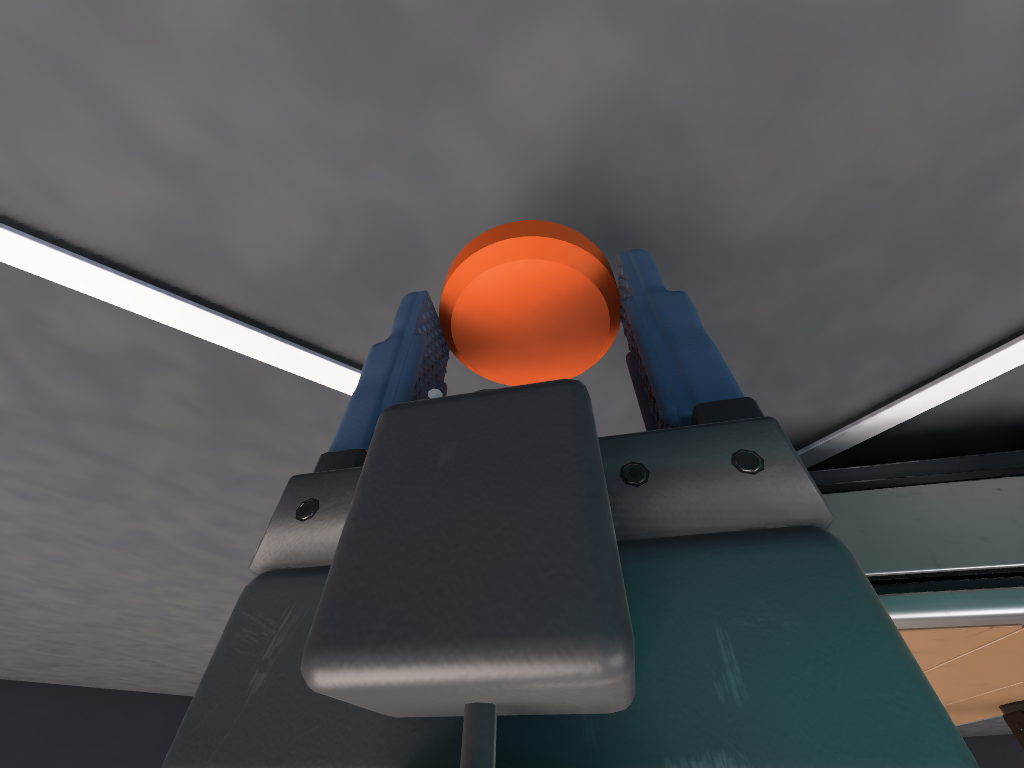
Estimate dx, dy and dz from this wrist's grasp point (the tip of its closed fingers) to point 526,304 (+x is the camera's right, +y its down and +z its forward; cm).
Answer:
(0.0, 0.3, -1.1)

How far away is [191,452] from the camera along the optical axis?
13.92 inches

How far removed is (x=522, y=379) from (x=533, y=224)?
0.062 m

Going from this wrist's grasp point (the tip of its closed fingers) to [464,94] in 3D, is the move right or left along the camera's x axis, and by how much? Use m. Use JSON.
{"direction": "left", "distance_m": 0.025}

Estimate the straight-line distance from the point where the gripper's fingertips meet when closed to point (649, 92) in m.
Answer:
0.105

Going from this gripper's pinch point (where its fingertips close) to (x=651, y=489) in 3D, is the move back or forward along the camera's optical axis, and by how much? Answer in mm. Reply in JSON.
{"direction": "back", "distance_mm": 90}

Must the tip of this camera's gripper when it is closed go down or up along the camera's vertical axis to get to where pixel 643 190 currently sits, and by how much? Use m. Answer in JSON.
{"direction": "up", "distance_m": 0.063}

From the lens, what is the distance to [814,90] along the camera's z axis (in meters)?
0.167

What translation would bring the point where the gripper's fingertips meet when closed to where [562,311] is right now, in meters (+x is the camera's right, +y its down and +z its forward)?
(0.013, 0.005, -0.009)

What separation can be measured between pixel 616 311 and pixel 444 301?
0.208 feet

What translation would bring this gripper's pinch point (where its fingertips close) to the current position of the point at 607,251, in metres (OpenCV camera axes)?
(0.046, -0.041, 0.063)

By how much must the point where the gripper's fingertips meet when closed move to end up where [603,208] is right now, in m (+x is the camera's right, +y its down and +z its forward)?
(0.040, -0.057, 0.047)

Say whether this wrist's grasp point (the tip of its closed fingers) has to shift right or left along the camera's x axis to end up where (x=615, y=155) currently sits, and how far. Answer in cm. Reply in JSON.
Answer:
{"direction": "right", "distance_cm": 4.2}

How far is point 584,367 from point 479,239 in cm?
6.5

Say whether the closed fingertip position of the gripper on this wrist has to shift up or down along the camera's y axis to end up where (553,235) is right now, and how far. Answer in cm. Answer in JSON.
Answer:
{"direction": "up", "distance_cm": 1.8}

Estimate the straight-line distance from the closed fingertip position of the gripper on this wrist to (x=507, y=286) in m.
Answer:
0.018

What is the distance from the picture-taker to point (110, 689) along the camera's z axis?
47.94 inches

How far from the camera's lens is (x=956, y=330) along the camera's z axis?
0.252m

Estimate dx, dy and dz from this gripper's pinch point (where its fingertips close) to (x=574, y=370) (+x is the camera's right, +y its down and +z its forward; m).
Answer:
(0.020, 0.025, 0.011)

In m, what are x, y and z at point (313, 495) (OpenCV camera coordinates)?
(-0.039, 0.022, 0.079)
